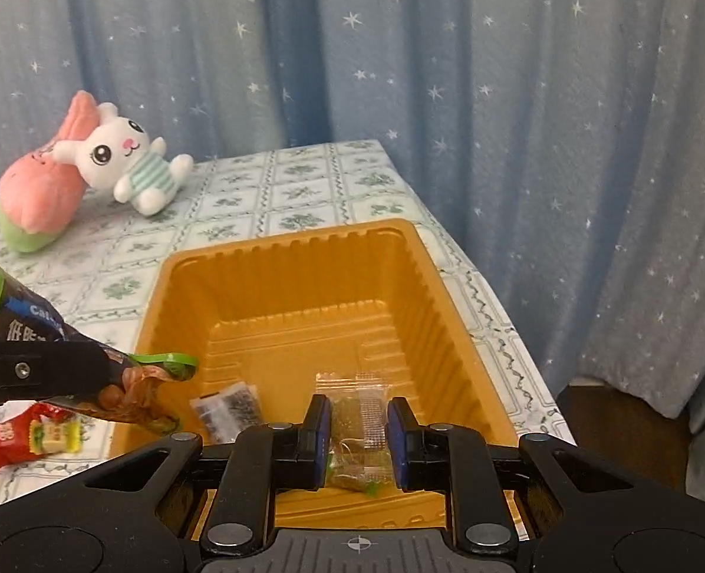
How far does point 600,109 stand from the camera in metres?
0.622

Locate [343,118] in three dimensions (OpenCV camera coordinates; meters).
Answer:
(-0.017, -0.311, 0.776)

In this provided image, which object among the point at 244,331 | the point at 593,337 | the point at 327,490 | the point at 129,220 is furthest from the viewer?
the point at 593,337

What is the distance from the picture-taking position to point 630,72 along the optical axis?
60.7 cm

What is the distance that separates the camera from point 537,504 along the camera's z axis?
0.069 meters

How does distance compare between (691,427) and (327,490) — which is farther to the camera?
(691,427)

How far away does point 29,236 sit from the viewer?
0.491 meters

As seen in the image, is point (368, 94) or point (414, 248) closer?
point (414, 248)

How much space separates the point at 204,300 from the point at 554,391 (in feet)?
3.392

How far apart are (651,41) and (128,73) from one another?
1.008m

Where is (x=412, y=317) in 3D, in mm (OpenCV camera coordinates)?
(44, 23, 323)

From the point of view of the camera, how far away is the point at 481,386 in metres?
0.224

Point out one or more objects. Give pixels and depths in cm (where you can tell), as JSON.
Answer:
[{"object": "tablecloth", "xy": [300, 177], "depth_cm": 62.9}, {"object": "plush rabbit", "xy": [123, 159], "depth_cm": 52.5}, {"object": "orange tray", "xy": [295, 277], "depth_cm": 37.5}, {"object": "clear packet", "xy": [356, 427]}, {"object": "starred blue curtain", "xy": [477, 41], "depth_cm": 65.6}, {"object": "pink plush", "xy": [42, 201], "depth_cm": 46.7}]

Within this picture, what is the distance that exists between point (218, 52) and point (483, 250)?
2.121ft

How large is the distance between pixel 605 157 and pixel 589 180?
5.2 cm

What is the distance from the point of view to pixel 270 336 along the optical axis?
36.5 centimetres

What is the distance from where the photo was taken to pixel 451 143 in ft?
2.637

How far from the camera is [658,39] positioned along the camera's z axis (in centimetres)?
58.8
